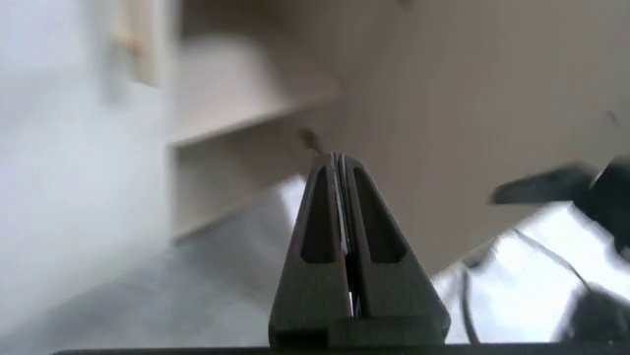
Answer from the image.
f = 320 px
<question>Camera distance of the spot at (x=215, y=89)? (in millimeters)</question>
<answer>Depth: 530 millimeters.</answer>
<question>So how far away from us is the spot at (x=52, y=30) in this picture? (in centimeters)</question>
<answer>I'd say 21.8 centimeters.</answer>
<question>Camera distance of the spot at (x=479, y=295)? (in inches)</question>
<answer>Maybe 38.7 inches.</answer>
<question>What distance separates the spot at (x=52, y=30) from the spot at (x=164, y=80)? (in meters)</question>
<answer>They're about 0.104 meters apart.</answer>
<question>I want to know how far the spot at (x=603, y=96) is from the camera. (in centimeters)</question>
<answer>Close to 41.9 centimeters.</answer>
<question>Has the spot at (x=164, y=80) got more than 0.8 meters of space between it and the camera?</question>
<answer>no</answer>
